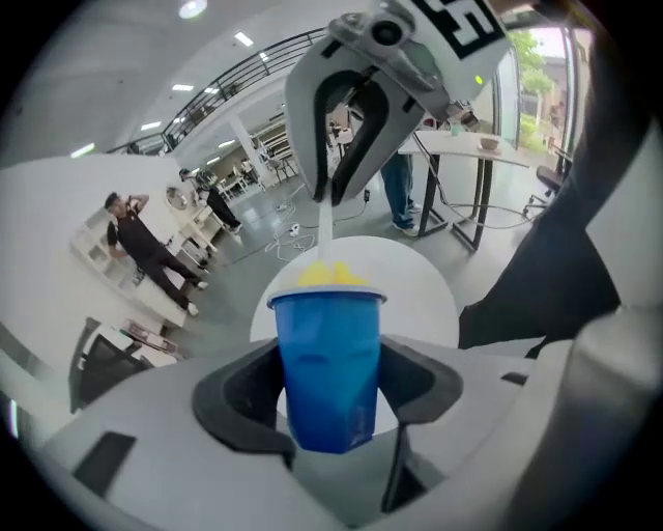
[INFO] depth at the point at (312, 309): 6.3 cm
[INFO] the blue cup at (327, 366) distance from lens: 5.7 cm
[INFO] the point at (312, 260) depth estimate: 48.8 cm
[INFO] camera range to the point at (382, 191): 206.2 cm
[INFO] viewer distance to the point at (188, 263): 201.7 cm
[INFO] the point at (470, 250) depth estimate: 107.9 cm
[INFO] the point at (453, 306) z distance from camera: 26.5 cm
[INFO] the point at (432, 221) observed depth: 136.1 cm
